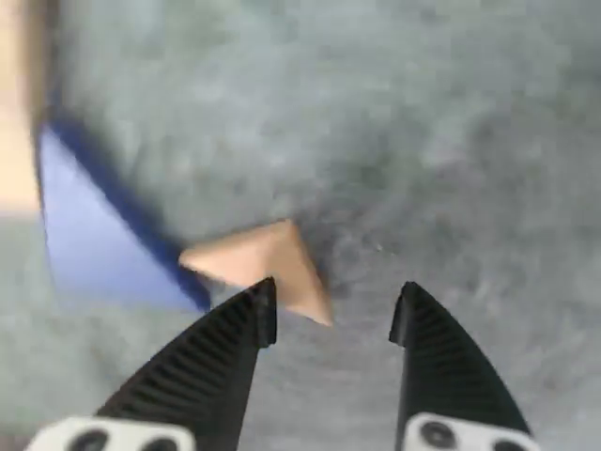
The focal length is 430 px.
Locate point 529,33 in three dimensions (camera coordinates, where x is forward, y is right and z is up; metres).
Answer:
(0.091, 0.050, 0.040)

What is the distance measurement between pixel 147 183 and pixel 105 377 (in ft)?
0.274

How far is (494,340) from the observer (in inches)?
5.23

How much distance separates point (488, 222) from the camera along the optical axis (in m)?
0.113

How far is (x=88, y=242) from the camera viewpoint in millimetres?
116

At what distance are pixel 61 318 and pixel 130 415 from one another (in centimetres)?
8.3

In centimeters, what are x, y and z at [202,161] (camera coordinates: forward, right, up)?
(11.2, -2.4, 1.5)

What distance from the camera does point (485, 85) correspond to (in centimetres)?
9.6

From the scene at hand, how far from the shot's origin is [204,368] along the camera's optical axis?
0.090 meters

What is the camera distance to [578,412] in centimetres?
14.4

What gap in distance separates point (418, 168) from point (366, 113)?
20 millimetres

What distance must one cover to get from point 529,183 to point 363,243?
0.044 metres

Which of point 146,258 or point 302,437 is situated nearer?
point 146,258

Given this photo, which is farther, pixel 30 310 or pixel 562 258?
pixel 30 310

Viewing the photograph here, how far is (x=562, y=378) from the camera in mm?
137

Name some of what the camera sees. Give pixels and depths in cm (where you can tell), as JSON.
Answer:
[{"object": "larger blue triangle", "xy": [89, 236], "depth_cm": 11.5}, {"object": "small tan triangle", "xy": [258, 258], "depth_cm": 11.5}, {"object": "pale tan strip", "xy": [14, 113]}, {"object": "grey carpet", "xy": [432, 123], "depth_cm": 10.2}]

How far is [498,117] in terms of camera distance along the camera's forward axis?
0.100 m

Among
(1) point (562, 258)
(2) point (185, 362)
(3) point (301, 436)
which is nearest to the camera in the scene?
(2) point (185, 362)
